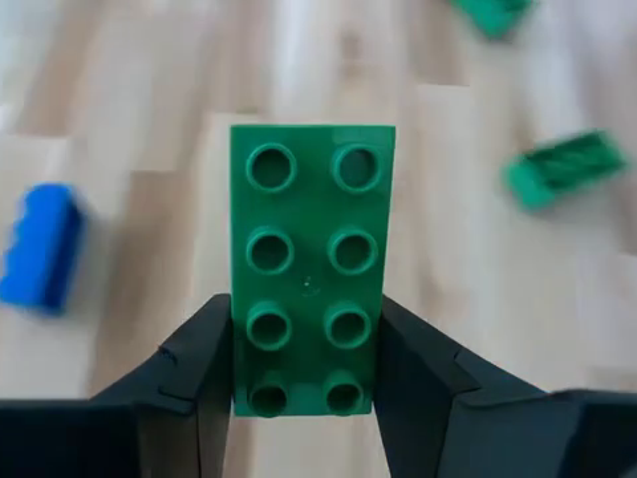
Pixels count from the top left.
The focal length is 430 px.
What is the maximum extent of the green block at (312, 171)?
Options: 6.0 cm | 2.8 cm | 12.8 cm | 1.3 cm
6.0 cm
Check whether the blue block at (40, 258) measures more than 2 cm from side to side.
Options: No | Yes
Yes
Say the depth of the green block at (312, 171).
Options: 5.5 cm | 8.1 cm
8.1 cm
